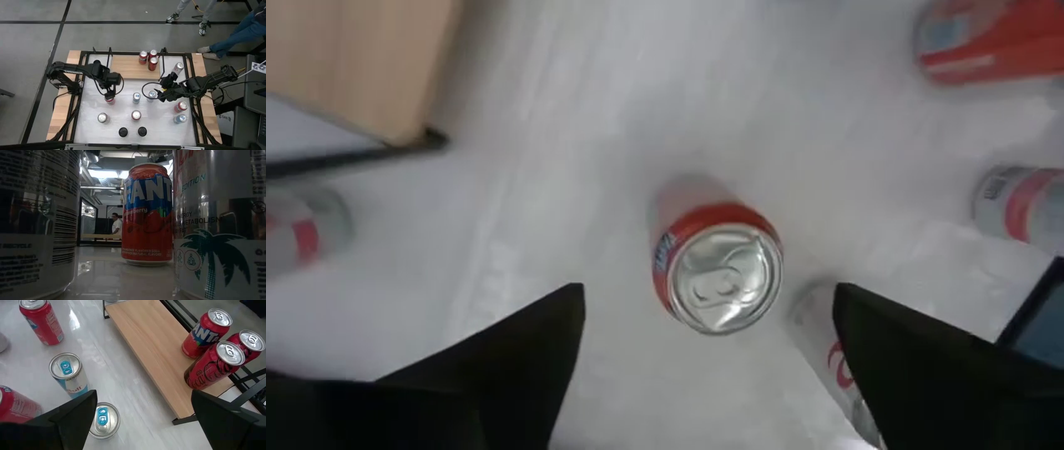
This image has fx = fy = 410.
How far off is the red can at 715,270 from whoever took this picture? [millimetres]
168 millimetres
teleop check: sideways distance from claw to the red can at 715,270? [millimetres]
10 millimetres to the right
